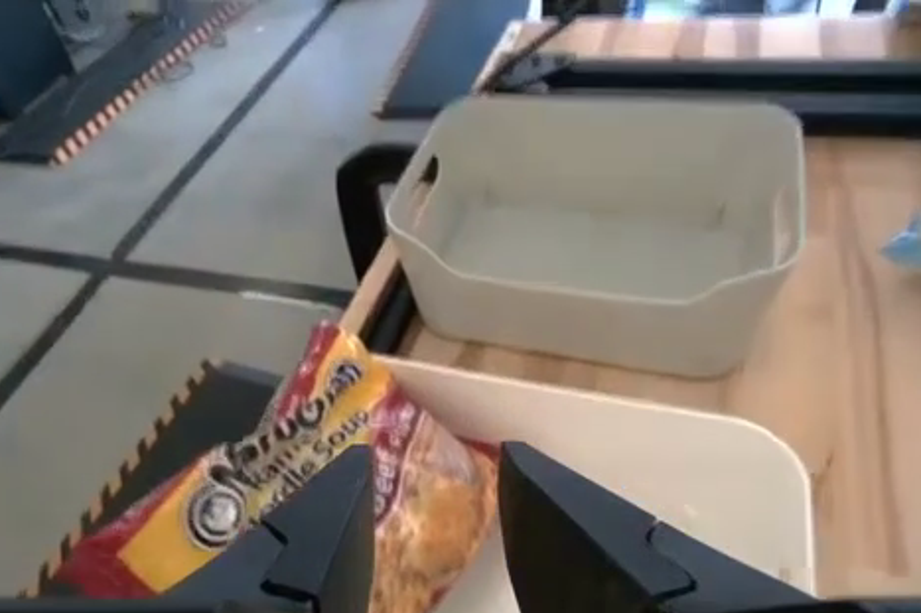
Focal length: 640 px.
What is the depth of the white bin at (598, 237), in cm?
35.9
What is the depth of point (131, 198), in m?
2.09
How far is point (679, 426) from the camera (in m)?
0.23
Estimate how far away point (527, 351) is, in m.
0.36
